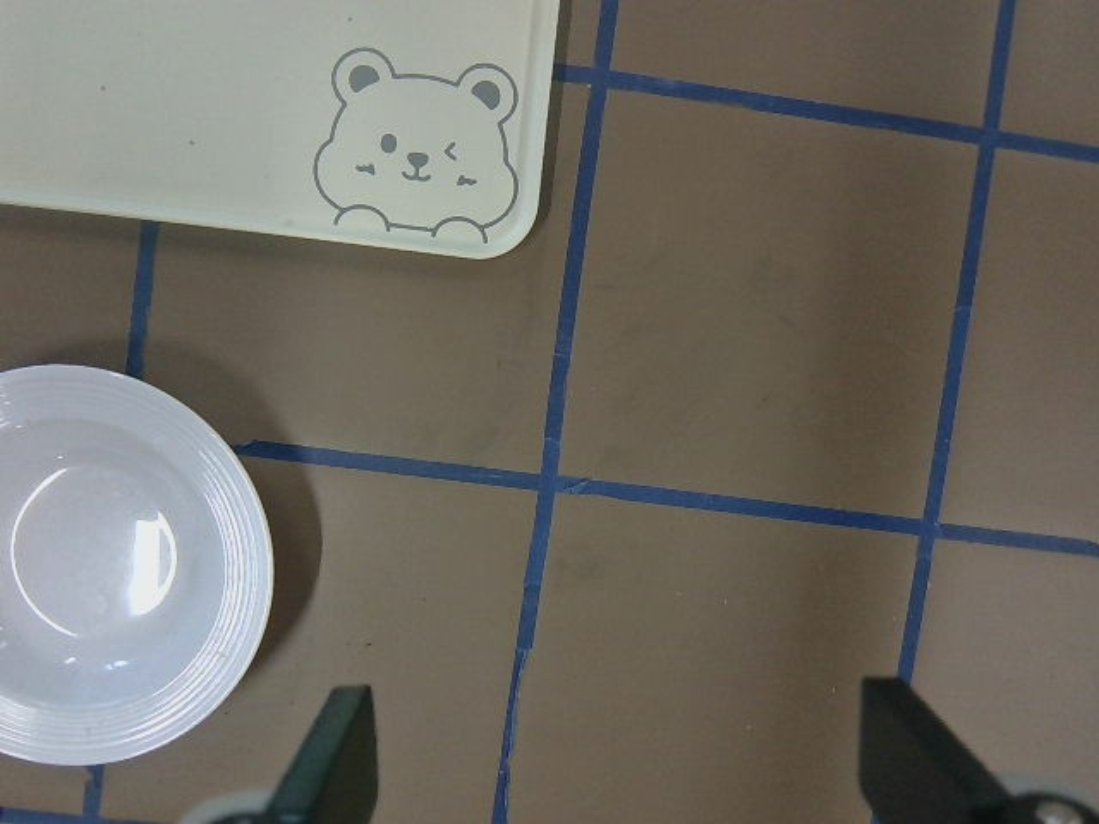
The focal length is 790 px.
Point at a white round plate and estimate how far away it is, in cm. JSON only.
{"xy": [134, 539], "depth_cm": 46.3}
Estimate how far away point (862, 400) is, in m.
0.487
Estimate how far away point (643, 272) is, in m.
0.474
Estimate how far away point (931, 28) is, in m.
0.472
